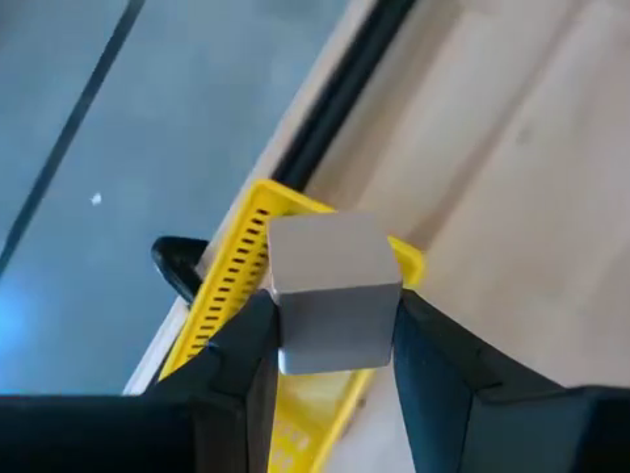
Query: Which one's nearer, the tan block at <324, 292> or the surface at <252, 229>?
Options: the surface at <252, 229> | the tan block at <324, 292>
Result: the tan block at <324, 292>
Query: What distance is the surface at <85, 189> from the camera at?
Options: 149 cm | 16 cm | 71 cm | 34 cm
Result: 149 cm
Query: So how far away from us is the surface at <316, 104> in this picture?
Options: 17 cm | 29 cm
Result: 29 cm
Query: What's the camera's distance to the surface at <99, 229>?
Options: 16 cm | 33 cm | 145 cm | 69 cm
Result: 145 cm
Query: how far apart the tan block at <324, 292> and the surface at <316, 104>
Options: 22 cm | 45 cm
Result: 22 cm
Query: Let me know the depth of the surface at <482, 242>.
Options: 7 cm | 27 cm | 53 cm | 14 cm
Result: 27 cm
